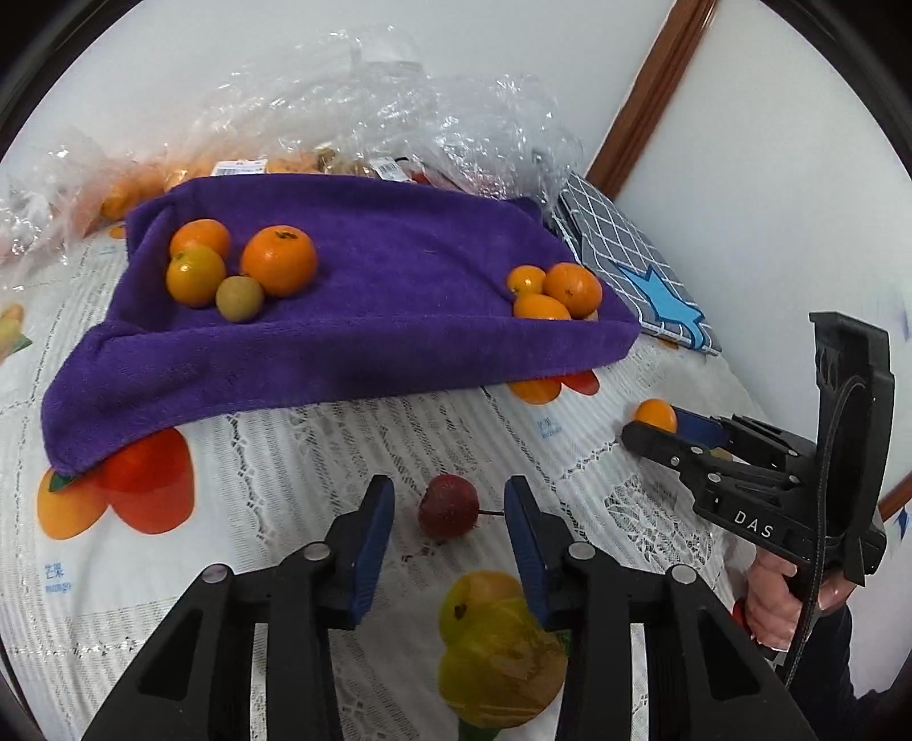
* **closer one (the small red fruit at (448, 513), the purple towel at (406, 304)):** the small red fruit
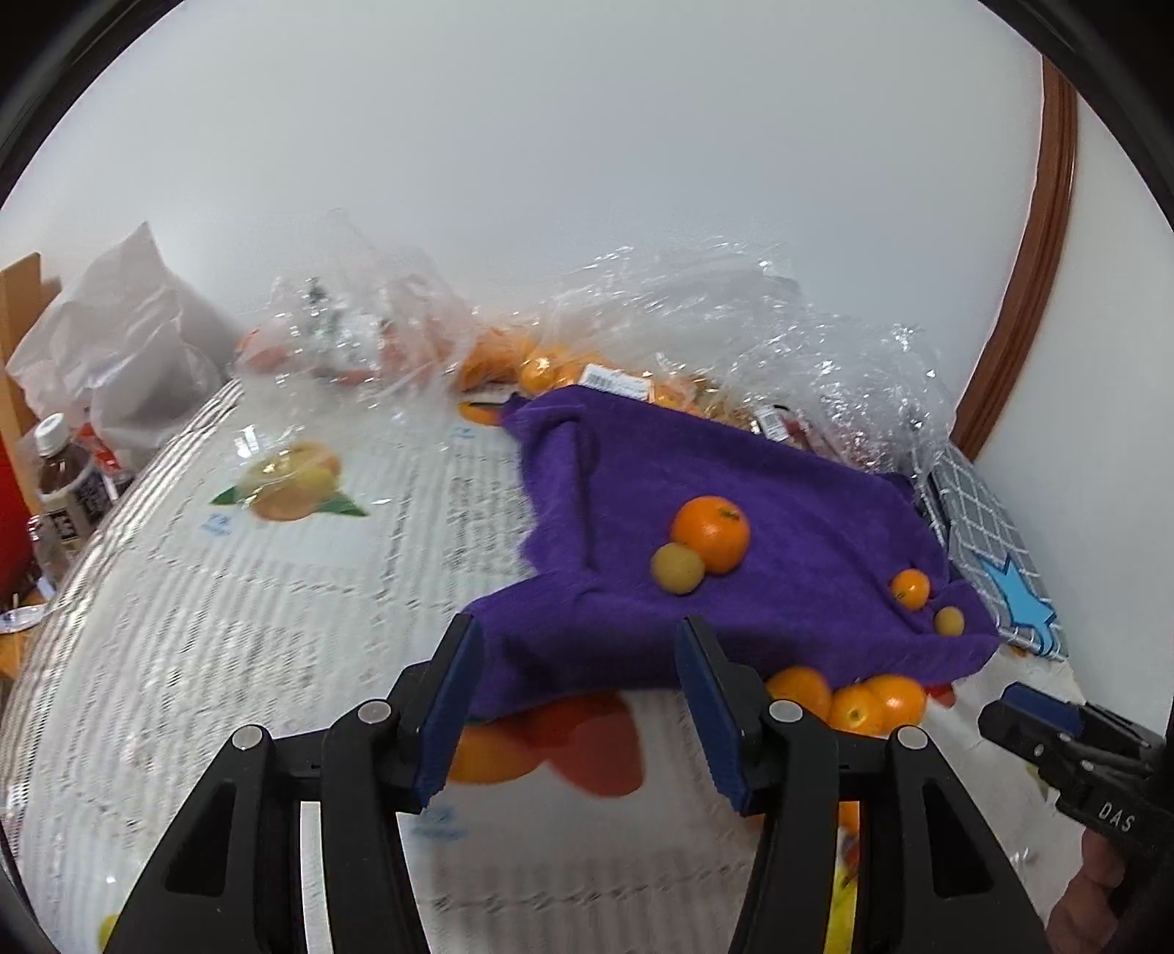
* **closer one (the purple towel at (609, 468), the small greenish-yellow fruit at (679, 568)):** the small greenish-yellow fruit
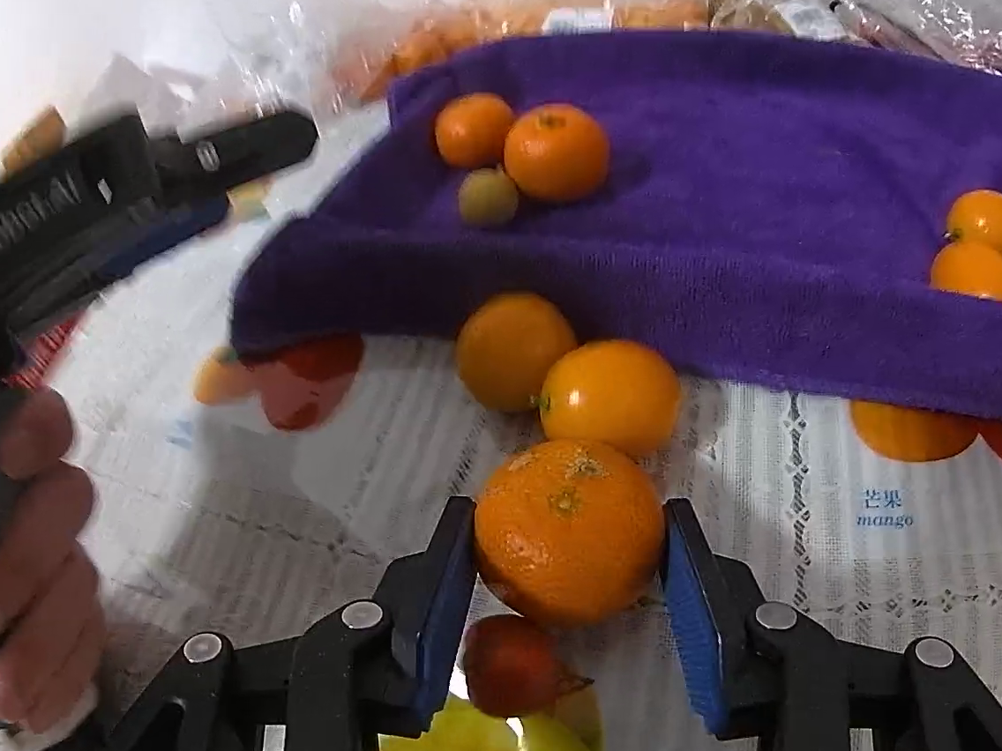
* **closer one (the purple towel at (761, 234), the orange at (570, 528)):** the orange
